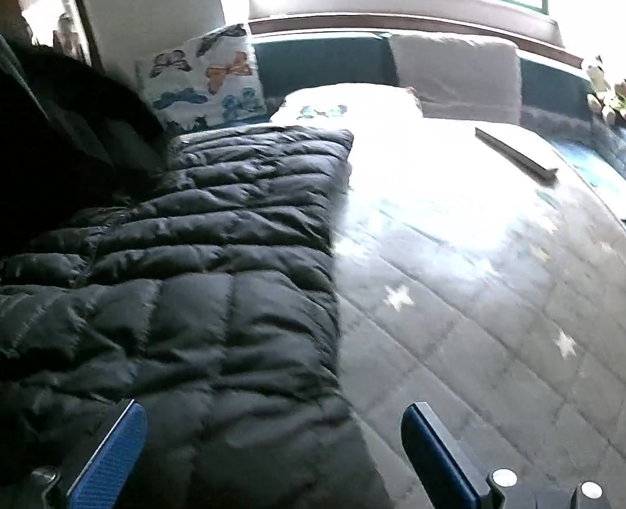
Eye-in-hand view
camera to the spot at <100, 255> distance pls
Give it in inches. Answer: About 10.6 inches
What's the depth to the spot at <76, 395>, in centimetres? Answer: About 13.0 centimetres
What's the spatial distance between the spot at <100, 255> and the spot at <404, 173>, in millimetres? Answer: About 325 millimetres
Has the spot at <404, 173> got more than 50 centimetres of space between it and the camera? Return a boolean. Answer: False
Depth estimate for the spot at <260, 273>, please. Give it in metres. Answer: About 0.205 metres
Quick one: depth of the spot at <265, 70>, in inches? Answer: About 60.5 inches
